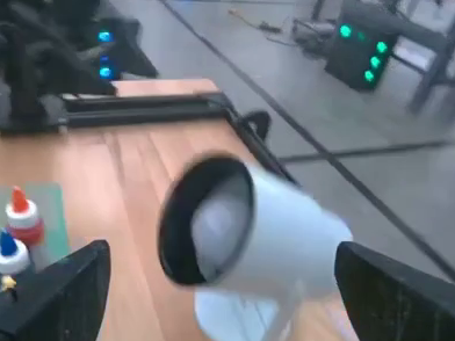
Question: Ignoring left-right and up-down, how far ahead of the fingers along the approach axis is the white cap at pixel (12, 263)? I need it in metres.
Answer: 0.18m

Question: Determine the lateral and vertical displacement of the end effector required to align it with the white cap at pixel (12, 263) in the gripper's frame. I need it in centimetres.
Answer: 15cm left; 10cm down

